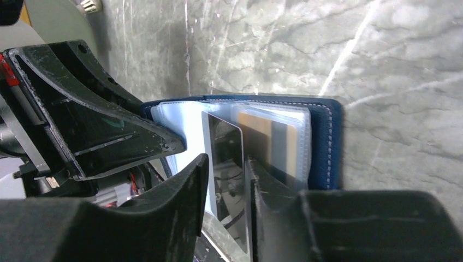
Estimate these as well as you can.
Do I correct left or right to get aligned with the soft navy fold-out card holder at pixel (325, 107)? Right.
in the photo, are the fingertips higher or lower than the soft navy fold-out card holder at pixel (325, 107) Lower.
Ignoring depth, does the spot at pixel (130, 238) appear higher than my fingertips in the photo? No.
